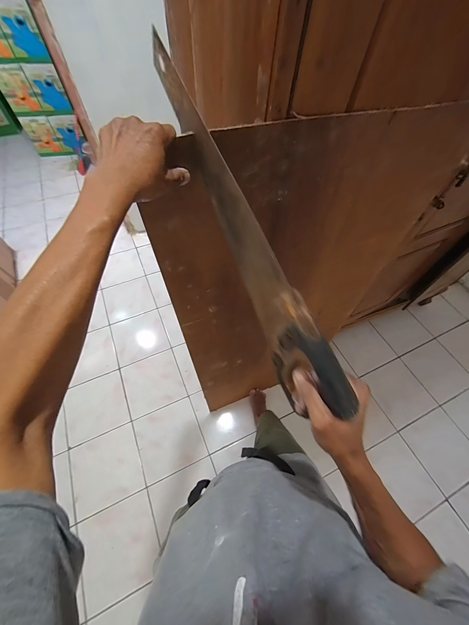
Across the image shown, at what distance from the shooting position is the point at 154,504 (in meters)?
1.109

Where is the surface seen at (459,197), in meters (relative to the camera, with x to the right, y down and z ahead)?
(0.735, -0.377, 0.804)

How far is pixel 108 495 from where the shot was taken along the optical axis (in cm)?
112.1

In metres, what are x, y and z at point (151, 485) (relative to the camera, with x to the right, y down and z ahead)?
(-0.383, 0.802, 1.143)

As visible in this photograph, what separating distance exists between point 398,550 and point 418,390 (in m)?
1.448

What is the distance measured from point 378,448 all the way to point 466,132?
137.6 centimetres

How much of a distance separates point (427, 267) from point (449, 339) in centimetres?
75.6

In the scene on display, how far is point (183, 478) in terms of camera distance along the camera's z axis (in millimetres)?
1169

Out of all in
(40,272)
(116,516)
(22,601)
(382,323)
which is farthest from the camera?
(382,323)

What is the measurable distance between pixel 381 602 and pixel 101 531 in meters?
1.275

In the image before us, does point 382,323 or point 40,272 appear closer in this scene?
point 40,272

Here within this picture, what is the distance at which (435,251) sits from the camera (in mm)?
1019

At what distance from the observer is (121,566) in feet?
3.264

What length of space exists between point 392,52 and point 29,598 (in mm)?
579

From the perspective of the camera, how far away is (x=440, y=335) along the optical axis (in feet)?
5.151

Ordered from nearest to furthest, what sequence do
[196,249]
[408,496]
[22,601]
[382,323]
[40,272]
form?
1. [22,601]
2. [40,272]
3. [196,249]
4. [408,496]
5. [382,323]

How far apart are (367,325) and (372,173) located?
1.375 m

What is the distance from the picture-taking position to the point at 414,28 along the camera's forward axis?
299 mm

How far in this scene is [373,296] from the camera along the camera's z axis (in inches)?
48.15

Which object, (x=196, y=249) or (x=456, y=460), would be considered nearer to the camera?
(x=196, y=249)

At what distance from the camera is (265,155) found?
14.37 inches

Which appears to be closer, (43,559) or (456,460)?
(43,559)

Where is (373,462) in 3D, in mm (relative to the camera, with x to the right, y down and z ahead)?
(719, 777, 1273)
